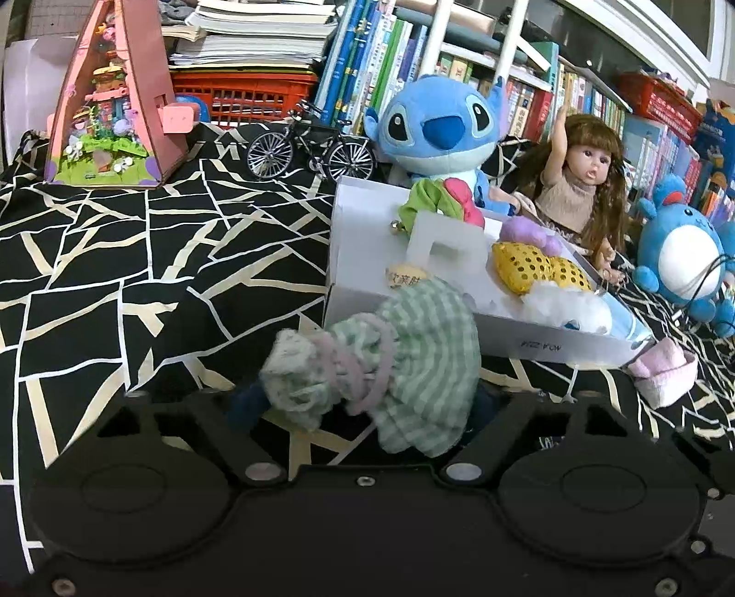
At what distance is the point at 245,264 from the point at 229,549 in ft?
0.72

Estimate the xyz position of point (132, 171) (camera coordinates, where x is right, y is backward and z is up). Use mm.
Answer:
(-267, -308, 136)

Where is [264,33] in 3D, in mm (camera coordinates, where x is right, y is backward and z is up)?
(-129, -335, 328)

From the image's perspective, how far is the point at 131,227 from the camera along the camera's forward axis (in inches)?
9.61

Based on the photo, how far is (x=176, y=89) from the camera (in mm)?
371

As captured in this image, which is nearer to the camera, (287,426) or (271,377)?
(271,377)

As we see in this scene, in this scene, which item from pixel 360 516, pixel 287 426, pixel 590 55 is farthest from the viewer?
pixel 590 55

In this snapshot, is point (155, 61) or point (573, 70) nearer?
point (155, 61)

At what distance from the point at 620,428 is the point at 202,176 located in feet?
1.47

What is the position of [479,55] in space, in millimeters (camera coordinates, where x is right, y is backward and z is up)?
(172, -407, 352)

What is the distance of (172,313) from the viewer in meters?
0.18

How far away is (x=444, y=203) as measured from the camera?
0.29 m

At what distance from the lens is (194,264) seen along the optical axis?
22.2 centimetres

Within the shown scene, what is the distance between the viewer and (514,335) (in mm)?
208

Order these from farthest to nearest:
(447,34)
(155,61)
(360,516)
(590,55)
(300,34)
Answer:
(590,55) → (447,34) → (300,34) → (155,61) → (360,516)

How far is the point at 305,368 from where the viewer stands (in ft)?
0.42

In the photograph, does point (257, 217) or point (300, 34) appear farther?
point (300, 34)

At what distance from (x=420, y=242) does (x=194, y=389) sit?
0.19 m

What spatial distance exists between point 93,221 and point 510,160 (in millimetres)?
555

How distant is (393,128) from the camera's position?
36.7 cm

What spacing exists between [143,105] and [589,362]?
48.8cm

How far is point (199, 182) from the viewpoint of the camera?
1.174ft

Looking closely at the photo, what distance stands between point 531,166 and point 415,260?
1.121 ft
